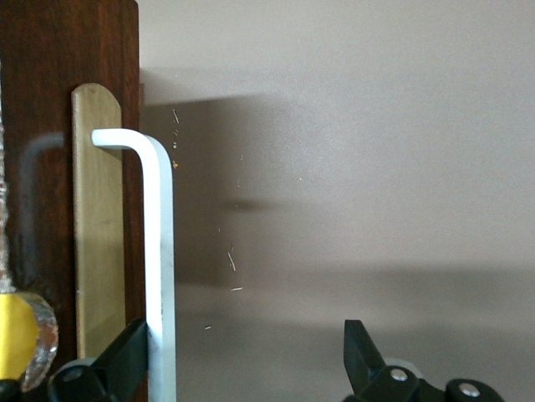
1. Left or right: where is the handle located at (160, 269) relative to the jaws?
left
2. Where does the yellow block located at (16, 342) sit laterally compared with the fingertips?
8.5 centimeters to the left
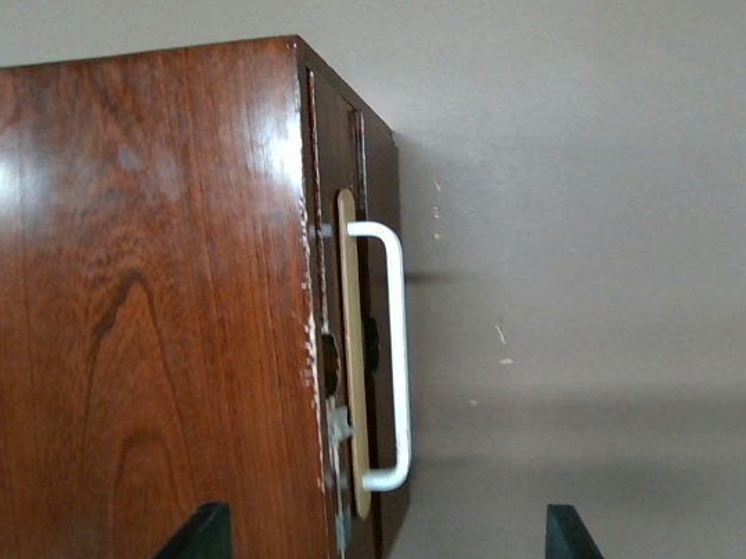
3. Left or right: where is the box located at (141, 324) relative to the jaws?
left
